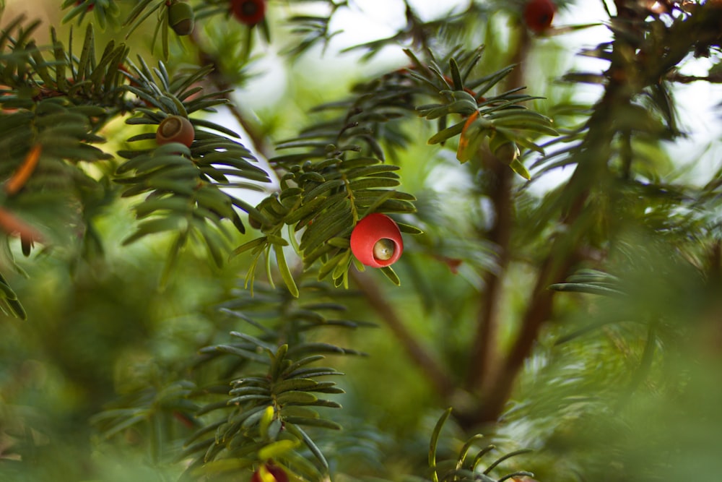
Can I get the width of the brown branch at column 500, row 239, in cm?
It measures about 0.8 cm.
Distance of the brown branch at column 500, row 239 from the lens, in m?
It's 0.238 m away.
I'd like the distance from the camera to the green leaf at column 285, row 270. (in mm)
It's roughly 151 mm from the lens.
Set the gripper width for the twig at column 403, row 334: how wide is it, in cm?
Roughly 0.4 cm.
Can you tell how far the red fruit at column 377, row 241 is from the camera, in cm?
About 14.5 cm.
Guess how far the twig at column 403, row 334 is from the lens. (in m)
Approximately 0.235 m.
